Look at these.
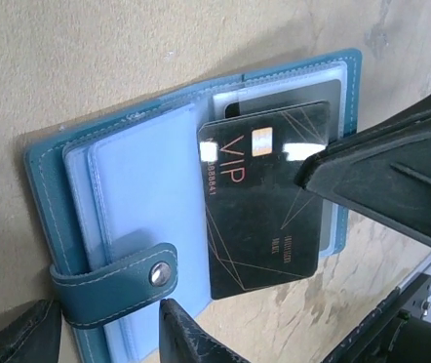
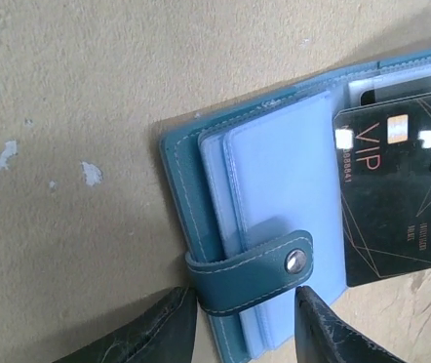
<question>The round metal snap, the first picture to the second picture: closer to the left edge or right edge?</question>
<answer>right edge</answer>
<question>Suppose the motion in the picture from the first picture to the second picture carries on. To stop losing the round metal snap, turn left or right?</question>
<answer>right</answer>
